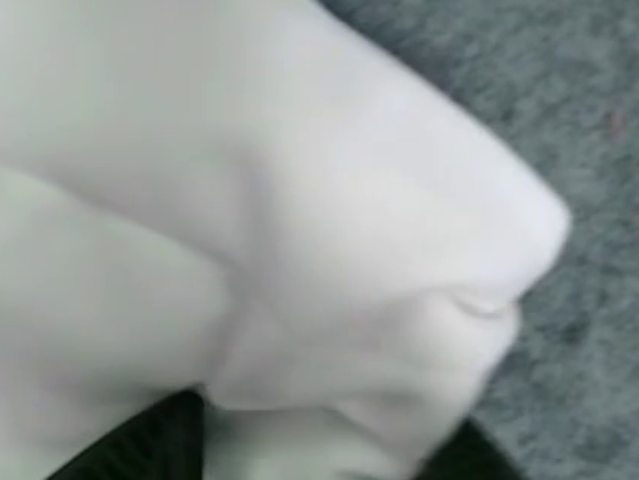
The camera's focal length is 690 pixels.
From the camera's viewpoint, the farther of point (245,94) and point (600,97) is point (600,97).
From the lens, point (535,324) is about 14.4cm away.
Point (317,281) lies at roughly 12.3cm from the camera.
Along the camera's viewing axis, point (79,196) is 12.4cm out.
